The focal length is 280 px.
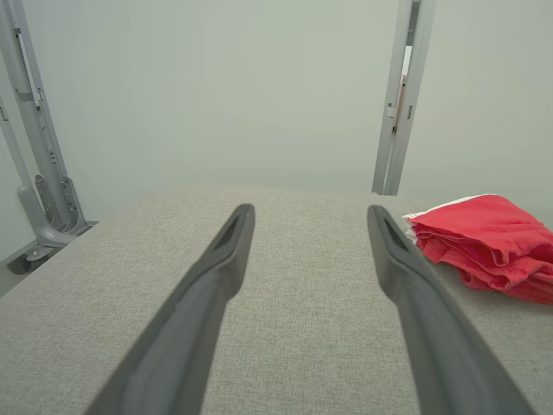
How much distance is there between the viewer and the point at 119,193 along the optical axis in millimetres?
977

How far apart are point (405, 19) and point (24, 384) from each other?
0.88 meters

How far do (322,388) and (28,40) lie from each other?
1.09 meters

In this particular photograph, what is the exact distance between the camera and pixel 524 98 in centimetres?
64.3

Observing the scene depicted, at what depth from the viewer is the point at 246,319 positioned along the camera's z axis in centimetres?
27.1

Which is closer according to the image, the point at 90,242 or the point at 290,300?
the point at 290,300

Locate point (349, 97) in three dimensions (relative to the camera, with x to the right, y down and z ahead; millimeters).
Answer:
(195, -296, 725)

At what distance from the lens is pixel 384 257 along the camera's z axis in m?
0.09

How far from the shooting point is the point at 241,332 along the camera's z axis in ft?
0.85

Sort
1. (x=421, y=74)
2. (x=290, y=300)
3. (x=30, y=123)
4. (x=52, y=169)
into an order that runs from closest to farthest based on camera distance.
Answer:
(x=290, y=300) < (x=421, y=74) < (x=30, y=123) < (x=52, y=169)

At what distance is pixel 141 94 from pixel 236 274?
34.69 inches

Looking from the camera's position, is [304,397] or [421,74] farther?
[421,74]

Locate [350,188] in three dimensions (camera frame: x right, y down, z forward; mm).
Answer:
(227, -58, 839)

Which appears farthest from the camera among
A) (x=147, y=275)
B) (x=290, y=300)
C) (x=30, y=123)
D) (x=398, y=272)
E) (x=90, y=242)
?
(x=30, y=123)

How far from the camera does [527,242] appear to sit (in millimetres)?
235

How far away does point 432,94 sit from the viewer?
2.230ft

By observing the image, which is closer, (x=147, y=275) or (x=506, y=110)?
(x=147, y=275)

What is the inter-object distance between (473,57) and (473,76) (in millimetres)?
45

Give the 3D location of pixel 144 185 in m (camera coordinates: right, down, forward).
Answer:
(-0.428, -0.074, 0.947)

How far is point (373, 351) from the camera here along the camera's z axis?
236mm

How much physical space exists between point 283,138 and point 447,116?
448 millimetres

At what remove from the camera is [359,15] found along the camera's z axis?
0.64 metres

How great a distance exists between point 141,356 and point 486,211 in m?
0.40
